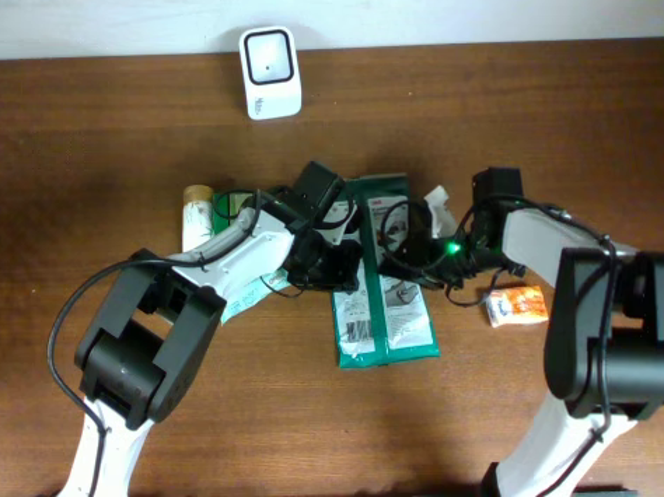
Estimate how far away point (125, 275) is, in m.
0.532
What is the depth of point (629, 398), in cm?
51.0
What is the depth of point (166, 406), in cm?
52.7
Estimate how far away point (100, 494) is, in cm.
61.8
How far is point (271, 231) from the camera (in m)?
0.658
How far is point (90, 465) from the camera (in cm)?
60.4
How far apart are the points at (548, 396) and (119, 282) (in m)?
0.401
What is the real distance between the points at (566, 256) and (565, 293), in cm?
3.0
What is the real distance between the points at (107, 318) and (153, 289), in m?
0.050
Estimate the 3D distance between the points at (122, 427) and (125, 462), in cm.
7.0
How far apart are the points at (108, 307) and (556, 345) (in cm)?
37.7
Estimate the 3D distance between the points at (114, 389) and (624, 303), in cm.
44.2
